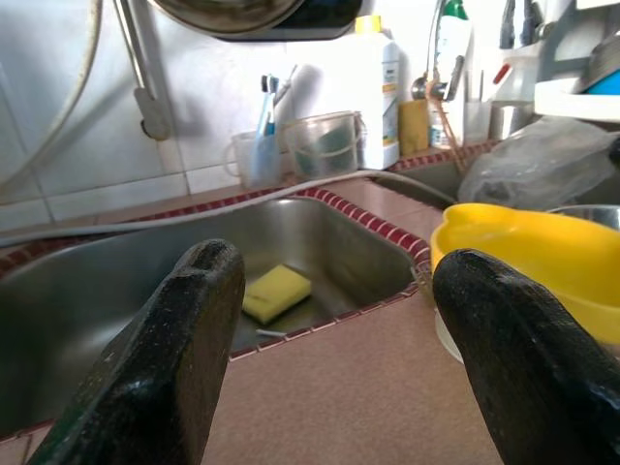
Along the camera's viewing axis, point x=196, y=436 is 69 mm out.
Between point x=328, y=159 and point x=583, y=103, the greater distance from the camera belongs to point x=583, y=103.
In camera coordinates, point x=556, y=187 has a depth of 599 mm.
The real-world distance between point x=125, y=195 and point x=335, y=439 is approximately 492 mm.
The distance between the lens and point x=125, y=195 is 561 mm.
